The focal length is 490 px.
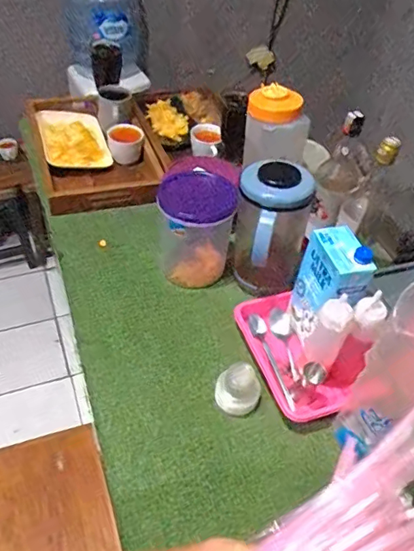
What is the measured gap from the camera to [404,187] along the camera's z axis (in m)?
2.06

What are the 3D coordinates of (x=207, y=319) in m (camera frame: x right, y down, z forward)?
(0.001, 0.076, 0.861)

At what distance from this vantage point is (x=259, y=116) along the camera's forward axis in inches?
35.02

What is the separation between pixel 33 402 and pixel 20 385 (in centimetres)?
12.1

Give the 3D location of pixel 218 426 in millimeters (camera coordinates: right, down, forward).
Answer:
(16, 219, 717)

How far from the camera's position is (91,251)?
0.94 meters

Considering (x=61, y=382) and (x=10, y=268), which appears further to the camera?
(x=10, y=268)

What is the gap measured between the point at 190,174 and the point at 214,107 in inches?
19.70

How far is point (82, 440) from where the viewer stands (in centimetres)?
142.7

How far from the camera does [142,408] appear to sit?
0.73 meters

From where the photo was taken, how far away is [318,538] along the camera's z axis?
32.0 centimetres

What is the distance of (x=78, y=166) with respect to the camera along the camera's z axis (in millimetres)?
1103

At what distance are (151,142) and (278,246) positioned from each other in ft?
1.47

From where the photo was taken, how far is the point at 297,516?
321 mm

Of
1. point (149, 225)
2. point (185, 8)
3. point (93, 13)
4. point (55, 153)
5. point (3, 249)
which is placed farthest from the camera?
point (3, 249)

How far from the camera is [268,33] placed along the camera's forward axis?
2.21 metres

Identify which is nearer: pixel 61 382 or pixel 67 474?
pixel 67 474

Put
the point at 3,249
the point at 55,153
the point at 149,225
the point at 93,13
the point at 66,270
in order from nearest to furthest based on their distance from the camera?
1. the point at 66,270
2. the point at 149,225
3. the point at 55,153
4. the point at 93,13
5. the point at 3,249

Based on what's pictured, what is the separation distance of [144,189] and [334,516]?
828 mm

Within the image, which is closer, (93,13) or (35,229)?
(93,13)

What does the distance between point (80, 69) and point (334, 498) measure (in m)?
1.91

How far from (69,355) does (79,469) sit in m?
0.61

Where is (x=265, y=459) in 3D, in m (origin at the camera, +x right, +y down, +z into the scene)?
(0.081, 0.254, 0.684)
